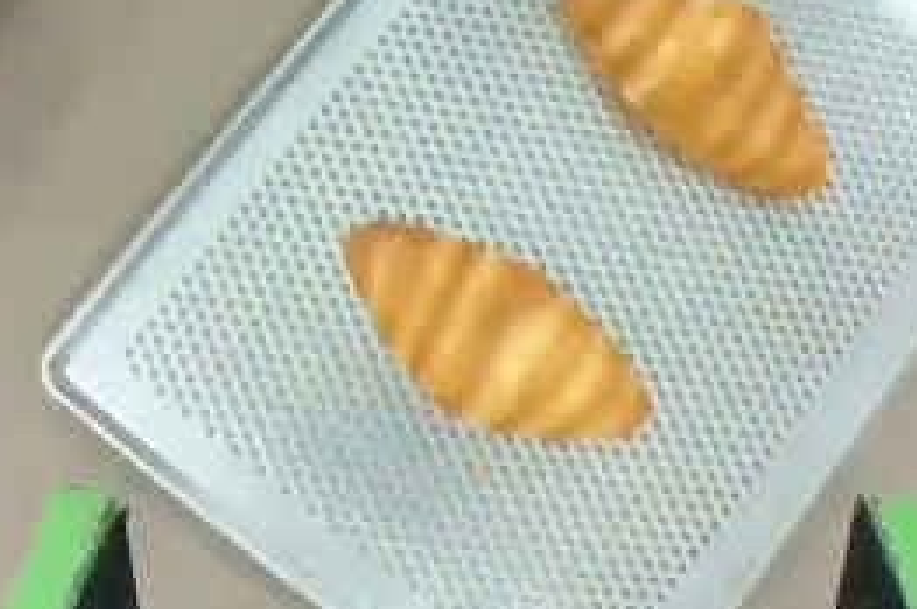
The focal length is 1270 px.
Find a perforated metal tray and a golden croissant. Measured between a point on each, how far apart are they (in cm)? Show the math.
Perforated metal tray: at (547, 582), depth ~ 53.7 cm
Golden croissant: at (477, 323), depth ~ 50.4 cm
Offset in the image plane ~ 12.5 cm
Depth offset = 53.7 - 50.4 = 3.3 cm
Distance = sqrt(offset in the image plane**2 + depth offset**2) = sqrt(12.5**2 + 3.3**2) = 12.9 cm
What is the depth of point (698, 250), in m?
0.566
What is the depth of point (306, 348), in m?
0.542
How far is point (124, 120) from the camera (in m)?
0.548
